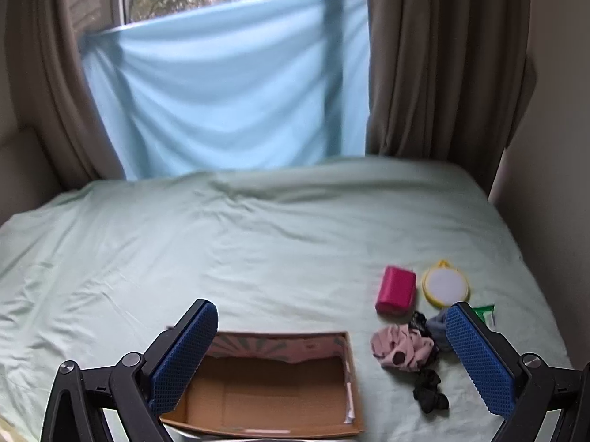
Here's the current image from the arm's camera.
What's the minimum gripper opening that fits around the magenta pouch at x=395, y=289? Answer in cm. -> ~7.6 centimeters
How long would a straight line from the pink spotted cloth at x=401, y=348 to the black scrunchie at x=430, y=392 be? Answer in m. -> ~0.100 meters
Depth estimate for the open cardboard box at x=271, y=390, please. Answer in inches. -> ~16.0 inches
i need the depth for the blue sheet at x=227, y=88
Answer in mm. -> ~863 millimeters
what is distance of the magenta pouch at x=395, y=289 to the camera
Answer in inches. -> ~21.4 inches
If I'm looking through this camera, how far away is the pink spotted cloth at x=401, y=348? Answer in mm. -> ~438 millimeters
